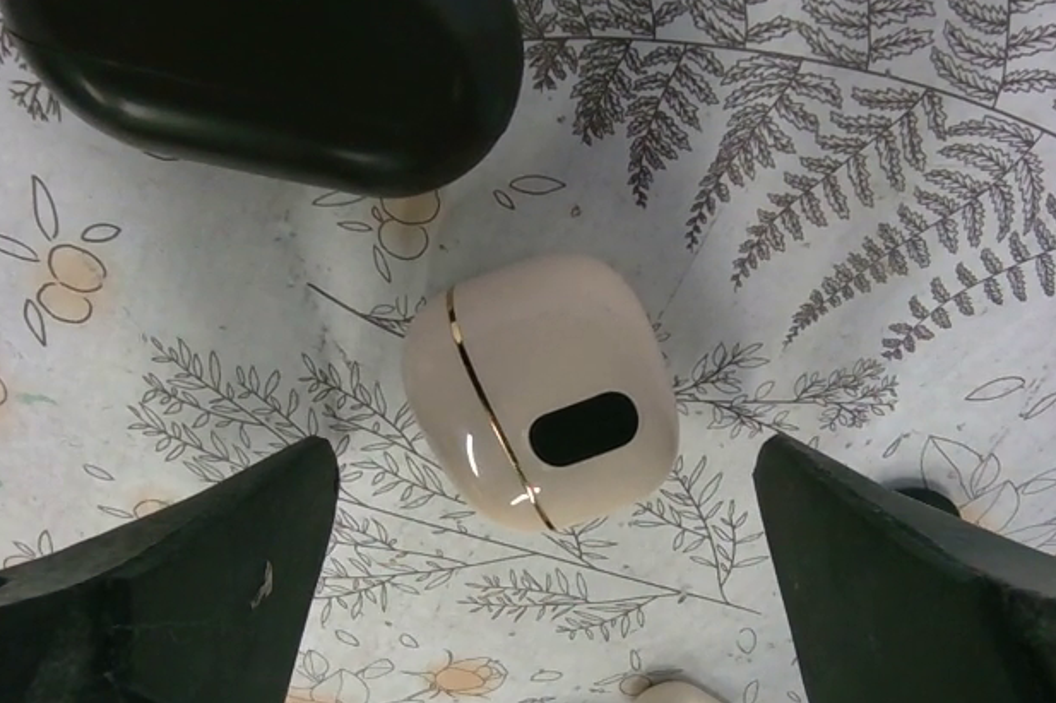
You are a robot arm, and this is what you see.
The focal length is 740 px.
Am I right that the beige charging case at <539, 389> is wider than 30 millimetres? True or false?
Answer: true
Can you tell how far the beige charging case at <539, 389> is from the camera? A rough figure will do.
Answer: 5 inches
